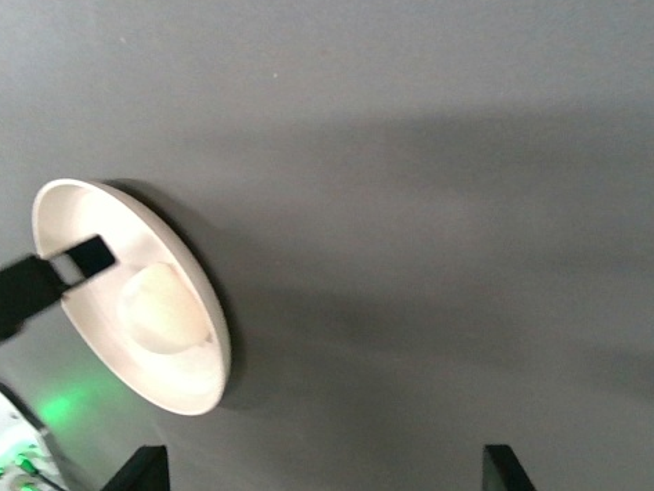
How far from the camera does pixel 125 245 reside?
396 millimetres

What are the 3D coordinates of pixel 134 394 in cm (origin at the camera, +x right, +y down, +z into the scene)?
(-19.0, 14.8, 53.0)

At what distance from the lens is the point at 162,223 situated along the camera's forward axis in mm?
350

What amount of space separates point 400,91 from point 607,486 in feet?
0.707

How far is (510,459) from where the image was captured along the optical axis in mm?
131

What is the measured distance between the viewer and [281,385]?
0.375 metres

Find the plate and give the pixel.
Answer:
[140, 356]

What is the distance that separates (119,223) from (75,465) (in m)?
0.554

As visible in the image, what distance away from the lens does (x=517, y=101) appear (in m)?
0.199

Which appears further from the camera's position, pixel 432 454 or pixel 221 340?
pixel 221 340

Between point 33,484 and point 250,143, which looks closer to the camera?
point 250,143

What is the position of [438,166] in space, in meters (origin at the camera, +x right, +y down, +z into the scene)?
(0.048, -0.034, 0.230)

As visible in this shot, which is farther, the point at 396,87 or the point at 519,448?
the point at 519,448

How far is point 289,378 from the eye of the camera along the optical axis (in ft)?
1.197

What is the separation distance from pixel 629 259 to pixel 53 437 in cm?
80.9

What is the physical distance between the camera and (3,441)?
770mm

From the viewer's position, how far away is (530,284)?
23.0 centimetres

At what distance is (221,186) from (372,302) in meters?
0.111
